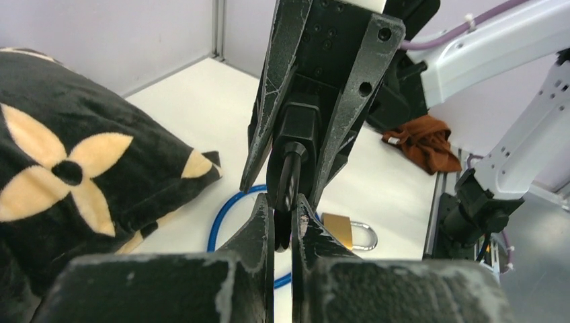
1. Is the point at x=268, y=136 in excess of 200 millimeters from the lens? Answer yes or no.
No
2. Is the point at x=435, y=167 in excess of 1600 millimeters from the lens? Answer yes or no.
No
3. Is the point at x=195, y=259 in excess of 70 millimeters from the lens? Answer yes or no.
No
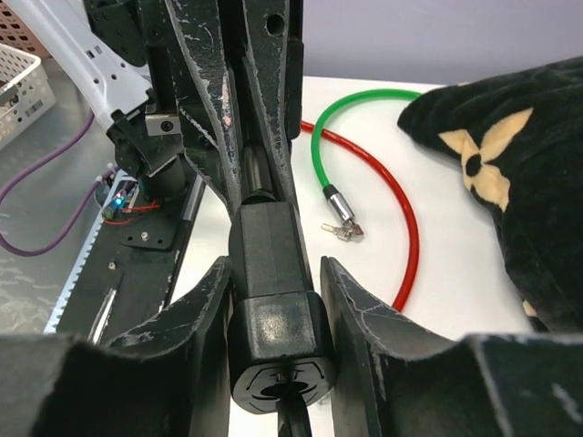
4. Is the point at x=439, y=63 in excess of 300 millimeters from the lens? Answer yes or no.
Yes
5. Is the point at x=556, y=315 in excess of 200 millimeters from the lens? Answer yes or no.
Yes
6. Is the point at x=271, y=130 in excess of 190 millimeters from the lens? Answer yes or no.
No
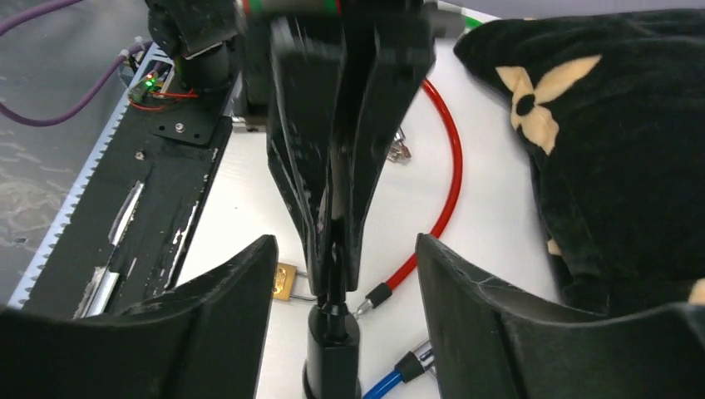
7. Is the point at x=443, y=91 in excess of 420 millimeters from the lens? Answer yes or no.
Yes
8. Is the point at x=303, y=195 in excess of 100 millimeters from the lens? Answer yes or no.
Yes
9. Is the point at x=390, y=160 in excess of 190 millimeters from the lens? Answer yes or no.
Yes
